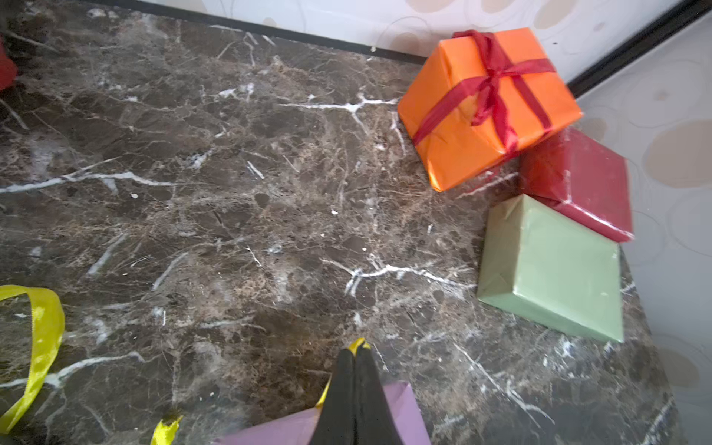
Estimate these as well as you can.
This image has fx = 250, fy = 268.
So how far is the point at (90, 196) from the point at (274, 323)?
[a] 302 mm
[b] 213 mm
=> [b] 213 mm
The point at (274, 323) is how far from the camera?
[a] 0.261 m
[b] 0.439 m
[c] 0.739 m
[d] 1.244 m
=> [a] 0.261 m
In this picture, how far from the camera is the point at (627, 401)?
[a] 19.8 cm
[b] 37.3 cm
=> [b] 37.3 cm
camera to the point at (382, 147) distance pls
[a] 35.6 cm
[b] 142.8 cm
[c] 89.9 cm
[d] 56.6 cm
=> [a] 35.6 cm
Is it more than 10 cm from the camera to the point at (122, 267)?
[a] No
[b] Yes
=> [b] Yes
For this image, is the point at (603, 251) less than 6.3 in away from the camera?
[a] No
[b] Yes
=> [a] No
